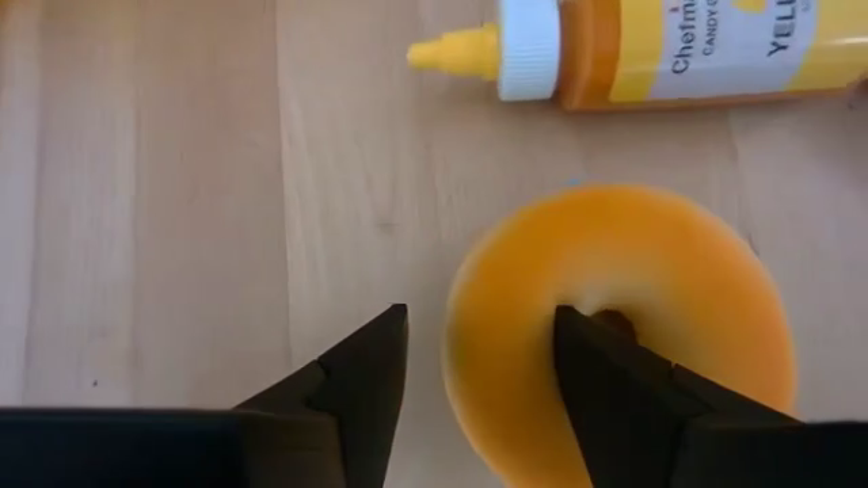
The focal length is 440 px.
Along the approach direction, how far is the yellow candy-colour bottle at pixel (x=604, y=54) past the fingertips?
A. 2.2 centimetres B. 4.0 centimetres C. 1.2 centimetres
A

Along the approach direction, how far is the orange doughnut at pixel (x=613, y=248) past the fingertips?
0.5 centimetres.

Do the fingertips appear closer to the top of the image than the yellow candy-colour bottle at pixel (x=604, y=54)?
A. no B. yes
A

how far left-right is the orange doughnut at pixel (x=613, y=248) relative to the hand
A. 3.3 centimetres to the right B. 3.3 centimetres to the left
A

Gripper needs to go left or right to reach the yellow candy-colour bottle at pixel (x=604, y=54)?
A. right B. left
A

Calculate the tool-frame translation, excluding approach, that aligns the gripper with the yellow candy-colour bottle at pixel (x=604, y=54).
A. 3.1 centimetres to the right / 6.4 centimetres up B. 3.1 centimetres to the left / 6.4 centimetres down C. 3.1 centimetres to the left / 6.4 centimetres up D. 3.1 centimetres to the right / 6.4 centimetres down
A

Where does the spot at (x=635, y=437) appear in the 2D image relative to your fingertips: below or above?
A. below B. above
A

